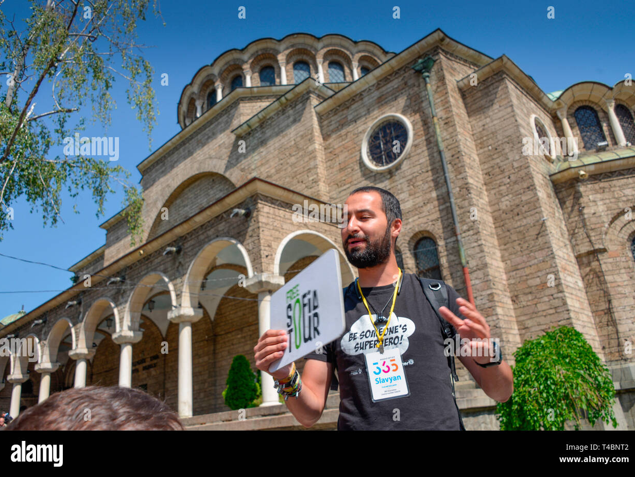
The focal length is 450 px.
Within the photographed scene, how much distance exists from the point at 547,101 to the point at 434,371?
14772 mm

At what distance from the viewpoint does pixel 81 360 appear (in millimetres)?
15611

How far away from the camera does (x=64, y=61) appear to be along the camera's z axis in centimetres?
954

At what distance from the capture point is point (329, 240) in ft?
40.5

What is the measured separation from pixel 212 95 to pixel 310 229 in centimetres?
1335

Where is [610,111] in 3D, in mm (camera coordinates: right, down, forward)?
(9387, -4076, 14422)

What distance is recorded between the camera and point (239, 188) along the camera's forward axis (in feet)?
36.7

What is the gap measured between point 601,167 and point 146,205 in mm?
18731

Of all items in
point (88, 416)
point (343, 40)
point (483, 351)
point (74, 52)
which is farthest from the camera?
point (343, 40)

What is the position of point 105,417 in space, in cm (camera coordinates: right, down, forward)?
(-40, 34, 86)

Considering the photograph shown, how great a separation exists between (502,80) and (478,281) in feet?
18.4

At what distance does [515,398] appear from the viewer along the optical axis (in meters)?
7.18

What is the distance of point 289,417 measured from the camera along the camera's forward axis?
862cm

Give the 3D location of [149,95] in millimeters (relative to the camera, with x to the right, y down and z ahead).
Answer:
(-3889, -3303, 10472)

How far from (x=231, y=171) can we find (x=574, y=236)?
1184 centimetres

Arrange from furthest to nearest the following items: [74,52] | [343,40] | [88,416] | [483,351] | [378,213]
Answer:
[343,40]
[74,52]
[378,213]
[483,351]
[88,416]

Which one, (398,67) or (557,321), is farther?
(398,67)

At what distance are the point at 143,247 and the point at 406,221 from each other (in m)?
7.89

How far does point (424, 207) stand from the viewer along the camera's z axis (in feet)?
39.1

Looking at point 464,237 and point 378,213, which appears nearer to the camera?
point 378,213

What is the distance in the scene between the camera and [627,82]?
14287 millimetres

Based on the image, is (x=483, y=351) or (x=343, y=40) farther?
(x=343, y=40)

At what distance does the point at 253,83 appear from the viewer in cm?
2066
